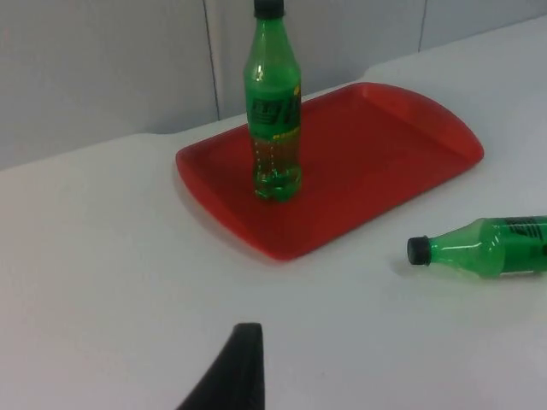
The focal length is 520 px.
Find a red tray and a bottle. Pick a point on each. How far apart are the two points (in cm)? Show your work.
Red tray: pixel (380, 144), depth ~ 73.9 cm
Bottle: pixel (272, 76), depth ~ 53.5 cm
Gap across the image ~ 15.7 cm
Depth gap = 73.9 - 53.5 = 20.4 cm
Straight-line distance = sqrt(gap across the image**2 + depth gap**2) = sqrt(15.7**2 + 20.4**2) = 25.7 cm
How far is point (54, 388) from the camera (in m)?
0.465
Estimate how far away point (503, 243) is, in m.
0.517
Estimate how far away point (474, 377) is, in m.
0.467
